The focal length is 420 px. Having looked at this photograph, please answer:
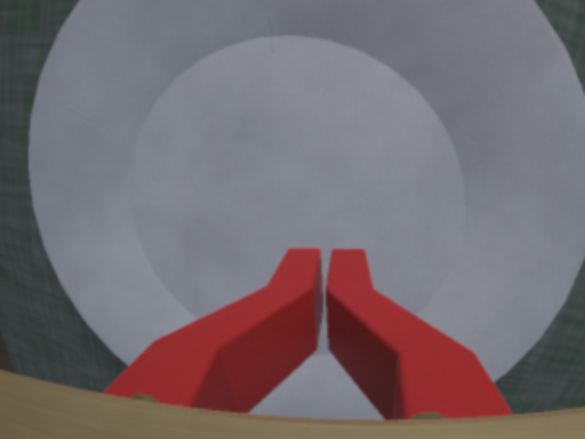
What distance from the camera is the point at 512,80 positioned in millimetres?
135

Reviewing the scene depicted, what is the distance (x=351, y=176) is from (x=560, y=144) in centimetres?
8.6

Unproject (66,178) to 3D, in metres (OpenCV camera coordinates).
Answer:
(-0.110, -0.021, 0.186)

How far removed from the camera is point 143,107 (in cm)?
17.2

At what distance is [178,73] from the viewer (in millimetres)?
165

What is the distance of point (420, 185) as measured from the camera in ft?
0.543

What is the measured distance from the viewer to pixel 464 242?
0.171 meters

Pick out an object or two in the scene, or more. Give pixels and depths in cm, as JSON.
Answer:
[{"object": "plate", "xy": [312, 132], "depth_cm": 16.5}]

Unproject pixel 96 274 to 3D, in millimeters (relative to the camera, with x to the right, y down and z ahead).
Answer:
(-104, 27, 205)

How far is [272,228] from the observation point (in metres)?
0.185

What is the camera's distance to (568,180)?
142mm

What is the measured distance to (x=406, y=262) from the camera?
18.0 cm
